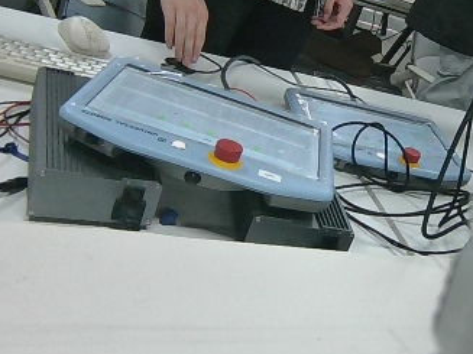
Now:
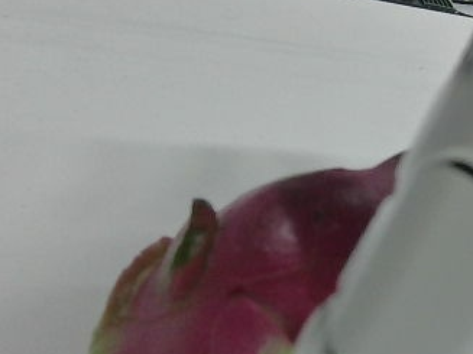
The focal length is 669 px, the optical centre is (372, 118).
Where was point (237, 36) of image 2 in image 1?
[148, 326]
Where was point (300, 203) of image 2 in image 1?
out of view
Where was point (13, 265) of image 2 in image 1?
out of view
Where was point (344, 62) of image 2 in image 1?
[249, 343]
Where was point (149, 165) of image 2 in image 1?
out of view
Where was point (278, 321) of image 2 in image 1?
out of view
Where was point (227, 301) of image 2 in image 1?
out of view
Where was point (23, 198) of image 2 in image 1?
out of view
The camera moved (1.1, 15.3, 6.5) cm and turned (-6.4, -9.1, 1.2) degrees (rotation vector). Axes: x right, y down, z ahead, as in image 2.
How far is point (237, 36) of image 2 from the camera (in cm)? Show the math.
In image 1: (148, 326)
Lens distortion: small
With the camera's turn undone = (148, 326) rotated by (6.4, 9.1, -1.2) degrees = (269, 243)
Disparity in y = 243 - 36 = 207 px
Pixels from centre = 243 - 118 = 125 px
Depth = (focal length · move down - pixels from centre · move ahead) / disparity = (669 · 15.3 - 125 · 6.5) / 207 = (10235.7 - 812.5) / 207 = 9423.2 / 207 = 45.5 cm
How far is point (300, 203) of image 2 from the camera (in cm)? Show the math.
In image 1: out of view, so can't triangulate
Depth by eye ≈ 17.3 cm
